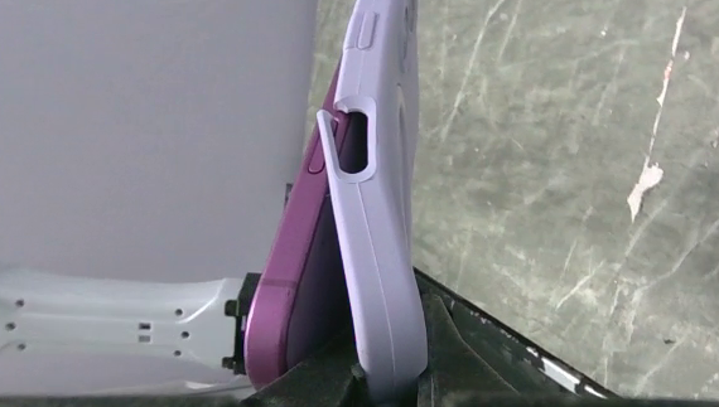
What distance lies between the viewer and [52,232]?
67.8 centimetres

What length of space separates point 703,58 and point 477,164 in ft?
0.603

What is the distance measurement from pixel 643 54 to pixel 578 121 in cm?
5.6

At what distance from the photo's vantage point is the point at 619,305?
0.300m

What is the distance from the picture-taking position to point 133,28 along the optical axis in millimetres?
654

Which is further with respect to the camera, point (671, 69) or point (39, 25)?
point (39, 25)

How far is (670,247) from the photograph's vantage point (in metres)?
0.273

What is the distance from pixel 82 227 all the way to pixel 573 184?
581 millimetres

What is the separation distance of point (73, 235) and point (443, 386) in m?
0.699

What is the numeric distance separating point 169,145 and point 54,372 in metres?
0.316

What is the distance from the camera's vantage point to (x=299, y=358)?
0.104 metres

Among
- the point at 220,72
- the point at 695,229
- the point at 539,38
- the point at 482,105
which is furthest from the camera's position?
the point at 220,72

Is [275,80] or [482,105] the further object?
[275,80]

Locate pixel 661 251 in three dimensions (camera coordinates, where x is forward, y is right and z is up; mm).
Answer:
(278, 164, -26)

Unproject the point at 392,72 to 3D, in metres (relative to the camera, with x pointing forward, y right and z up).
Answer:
(0.139, 0.009, 0.033)

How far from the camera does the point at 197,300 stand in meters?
0.443

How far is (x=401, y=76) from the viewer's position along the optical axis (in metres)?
0.143

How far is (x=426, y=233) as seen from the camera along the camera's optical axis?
481 mm

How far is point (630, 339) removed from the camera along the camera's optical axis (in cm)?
29.3

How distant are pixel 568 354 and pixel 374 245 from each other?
0.282m

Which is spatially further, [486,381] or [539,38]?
[539,38]

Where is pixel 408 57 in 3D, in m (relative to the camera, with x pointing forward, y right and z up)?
(0.153, 0.014, 0.040)

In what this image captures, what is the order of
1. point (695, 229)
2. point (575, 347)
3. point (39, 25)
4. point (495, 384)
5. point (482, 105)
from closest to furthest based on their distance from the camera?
point (495, 384)
point (695, 229)
point (575, 347)
point (482, 105)
point (39, 25)
